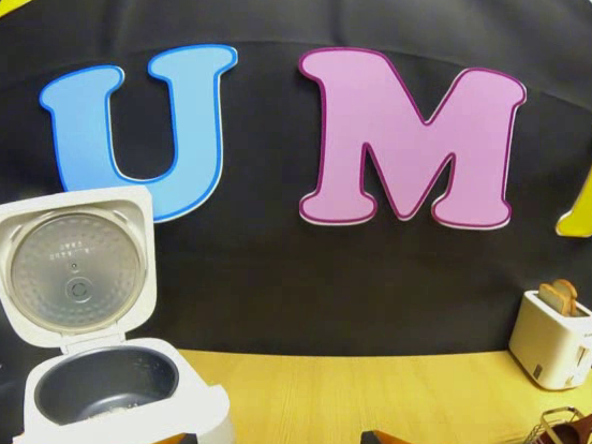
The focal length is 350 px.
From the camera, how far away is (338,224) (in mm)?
518

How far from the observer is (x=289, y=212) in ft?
1.691

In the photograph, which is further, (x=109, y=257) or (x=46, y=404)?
(x=109, y=257)

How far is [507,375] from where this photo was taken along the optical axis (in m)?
0.533

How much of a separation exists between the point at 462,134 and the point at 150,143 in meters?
0.455

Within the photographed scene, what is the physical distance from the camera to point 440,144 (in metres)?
0.466

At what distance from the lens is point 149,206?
1.464 feet

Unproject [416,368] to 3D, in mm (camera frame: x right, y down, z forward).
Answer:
(246, 319, 596)

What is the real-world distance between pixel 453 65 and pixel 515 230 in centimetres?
32.2

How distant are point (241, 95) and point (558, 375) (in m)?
0.756

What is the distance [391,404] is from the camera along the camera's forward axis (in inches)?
19.17

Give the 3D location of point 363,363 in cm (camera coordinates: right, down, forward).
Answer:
(13.9, 31.5, 62.6)

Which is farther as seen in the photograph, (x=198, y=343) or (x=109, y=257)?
(x=198, y=343)

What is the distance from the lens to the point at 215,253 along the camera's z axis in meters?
0.542

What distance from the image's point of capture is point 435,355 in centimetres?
63.4

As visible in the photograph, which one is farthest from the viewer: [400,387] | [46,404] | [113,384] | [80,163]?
[400,387]

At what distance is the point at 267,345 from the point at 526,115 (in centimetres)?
66.9

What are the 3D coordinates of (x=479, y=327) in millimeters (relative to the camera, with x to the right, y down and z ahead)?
(377, 223, 595)

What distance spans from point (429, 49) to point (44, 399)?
745 millimetres

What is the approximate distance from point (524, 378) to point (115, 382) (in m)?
0.763

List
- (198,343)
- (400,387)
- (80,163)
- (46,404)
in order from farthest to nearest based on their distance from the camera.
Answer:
(198,343) → (400,387) → (80,163) → (46,404)

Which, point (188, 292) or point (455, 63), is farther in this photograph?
point (188, 292)

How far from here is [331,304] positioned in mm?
584
